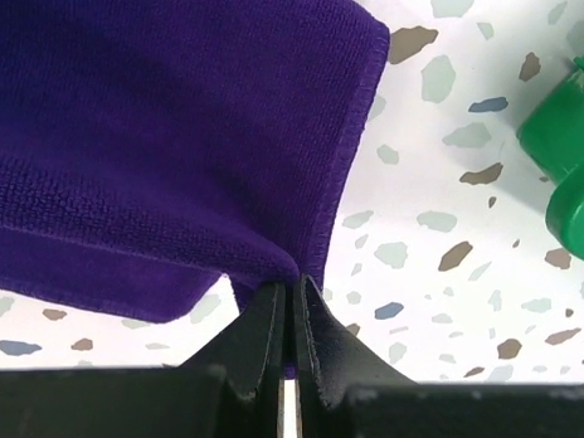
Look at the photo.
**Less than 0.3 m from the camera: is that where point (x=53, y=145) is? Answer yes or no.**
Yes.

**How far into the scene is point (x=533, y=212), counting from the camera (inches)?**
~9.4 in.

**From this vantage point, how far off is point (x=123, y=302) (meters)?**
~0.213 m.

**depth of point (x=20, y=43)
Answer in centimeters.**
~14.3 cm.

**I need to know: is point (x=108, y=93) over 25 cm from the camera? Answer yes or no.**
No.

